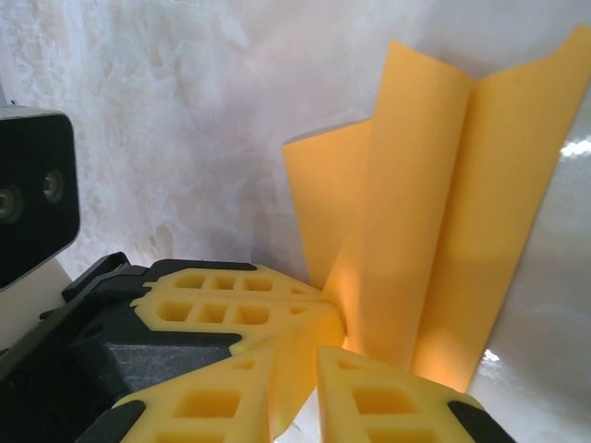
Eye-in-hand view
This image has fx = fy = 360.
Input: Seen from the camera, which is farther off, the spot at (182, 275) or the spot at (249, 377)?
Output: I think the spot at (182, 275).
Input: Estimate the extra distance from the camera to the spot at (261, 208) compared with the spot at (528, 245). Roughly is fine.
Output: Roughly 0.07 metres farther from the camera.
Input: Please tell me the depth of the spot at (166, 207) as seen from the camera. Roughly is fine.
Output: The depth is 0.21 metres.
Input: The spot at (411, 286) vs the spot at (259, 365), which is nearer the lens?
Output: Closer: the spot at (259, 365)
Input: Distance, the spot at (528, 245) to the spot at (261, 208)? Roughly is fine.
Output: My estimate is 0.09 metres.
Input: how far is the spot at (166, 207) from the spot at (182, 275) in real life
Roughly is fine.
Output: Best guess: 0.09 metres.
